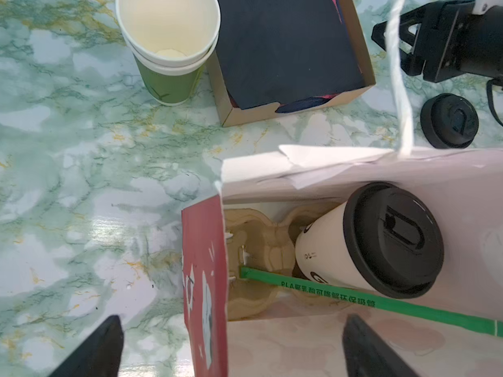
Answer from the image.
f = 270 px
(1) Which is the closer one to the gripper tips, the white paper cup at pixel (167, 8) or the green straw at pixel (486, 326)?
(1) the white paper cup (2) the green straw
Solution: 2
(2) how far in front of the tool tip is the cardboard box at pixel (232, 114), along the approach
(1) 17 cm (2) 11 cm (3) 26 cm
Solution: 3
(3) How far should the end effector advance along its axis to be level with the black lid at pixel (391, 229)?
(1) 11 cm (2) 3 cm (3) 5 cm
Solution: 1
